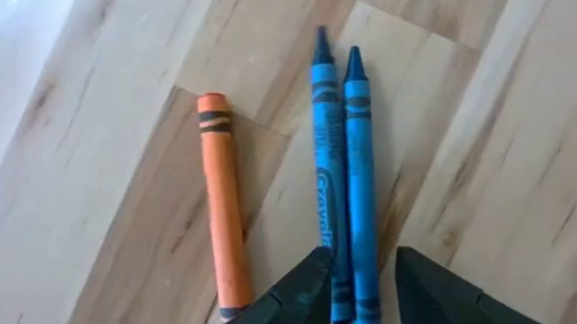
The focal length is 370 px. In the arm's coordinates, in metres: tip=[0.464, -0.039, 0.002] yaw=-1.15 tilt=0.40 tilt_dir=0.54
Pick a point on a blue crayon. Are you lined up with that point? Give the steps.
Blue crayon: at (357, 210)
Going straight down, the gripper lands at: (368, 265)
Gap right in the picture ≈ -0.003 m
Gap up in the picture ≈ 0.017 m
Picture right, in the arm's axes = (cos(yaw), sin(yaw)) = (cos(-1.15), sin(-1.15)) = (0.408, -0.913)
Picture up, in the arm's axes = (-sin(yaw), cos(yaw)) = (0.913, 0.408)
Move = gap right × picture right + gap up × picture up = -0.003 × (0.408, -0.913) + 0.017 × (0.913, 0.408) = (0.014, 0.010) m
Goal = tip + move = (0.464, -0.039) + (0.014, 0.010) = (0.478, -0.029) m
Distance to move = √(0.014² + 0.010²) = 0.017 m
Lined up (within 0.02 m)? 0.017 < 0.02, so yes
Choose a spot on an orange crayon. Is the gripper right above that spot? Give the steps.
Orange crayon: at (224, 199)
Going straight down, the gripper lands at: (368, 265)
Gap right in the picture ≈ -0.044 m
Gap up in the picture ≈ 0.021 m
Picture right, in the arm's axes = (cos(yaw), sin(yaw)) = (cos(-1.15), sin(-1.15)) = (0.408, -0.913)
Picture up, in the arm's axes = (-sin(yaw), cos(yaw)) = (0.913, 0.408)
Move = gap right × picture right + gap up × picture up = -0.044 × (0.408, -0.913) + 0.021 × (0.913, 0.408) = (0.001, 0.049) m
Goal = tip + move = (0.464, -0.039) + (0.001, 0.049) = (0.465, 0.010) m
Distance to move = √(0.001² + 0.049²) = 0.049 m
Lined up (within 0.02 m)? 0.049 ≥ 0.02, so no
